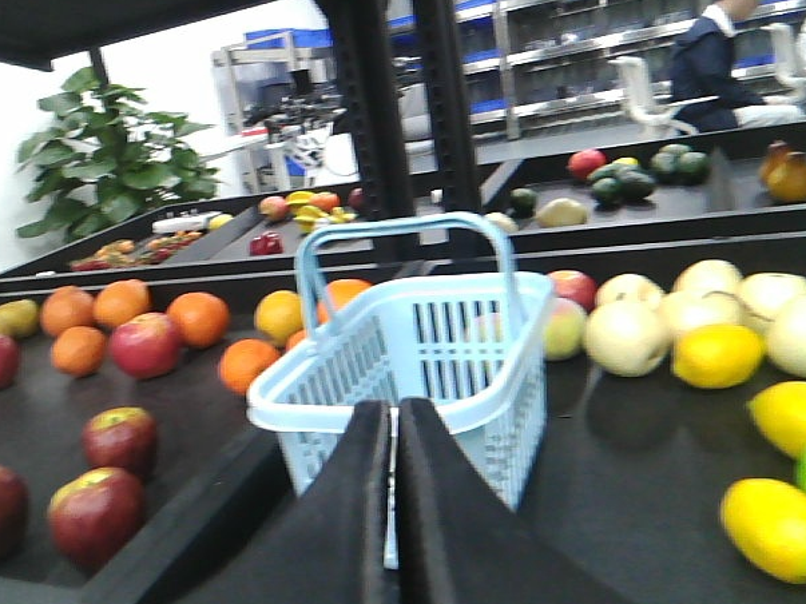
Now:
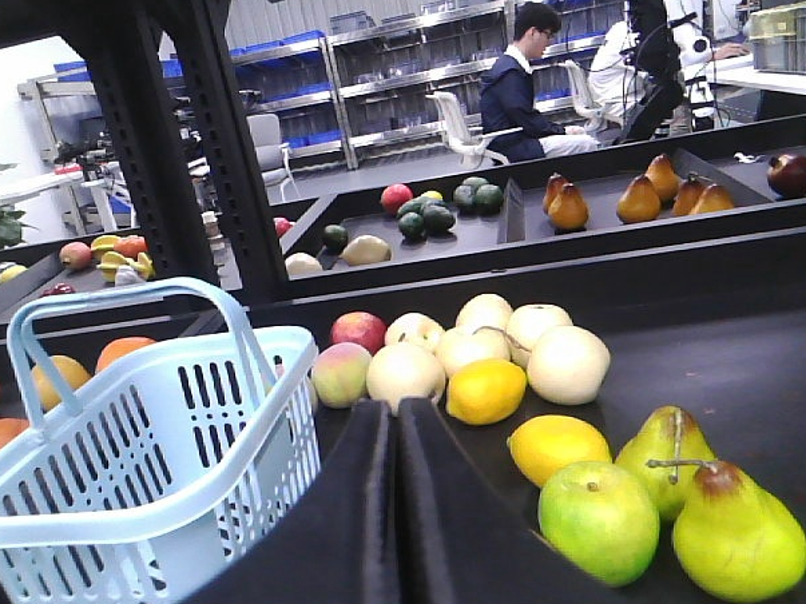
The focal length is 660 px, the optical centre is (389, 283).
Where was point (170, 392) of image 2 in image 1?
[403, 326]
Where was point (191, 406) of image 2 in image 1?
[421, 341]
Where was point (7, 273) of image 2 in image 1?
[216, 220]
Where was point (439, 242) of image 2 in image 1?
[636, 210]
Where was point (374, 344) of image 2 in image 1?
[588, 301]
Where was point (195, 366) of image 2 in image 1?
[429, 304]
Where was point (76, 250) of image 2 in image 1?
[274, 203]
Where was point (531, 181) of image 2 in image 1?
[739, 150]
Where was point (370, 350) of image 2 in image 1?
[586, 307]
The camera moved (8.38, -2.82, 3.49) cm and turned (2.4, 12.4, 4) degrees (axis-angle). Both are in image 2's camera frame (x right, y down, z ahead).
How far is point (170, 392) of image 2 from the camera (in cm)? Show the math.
In image 1: (403, 326)
Lens distortion: small
Corrected for the turn = (403, 326) rotated by (-2.4, -12.4, -4) degrees = (262, 359)
Disparity in x = 262 - 170 = 92 px
Pixels from centre = 262 - 389 = -127 px
Depth = (focal length * move right - pixels from centre * move ahead) / disparity = (660 * 8.38 - (-127) * 3.49) / 92 = (5530.8 - (-443.23)) / 92 = 5974.03 / 92 = 64.9 cm
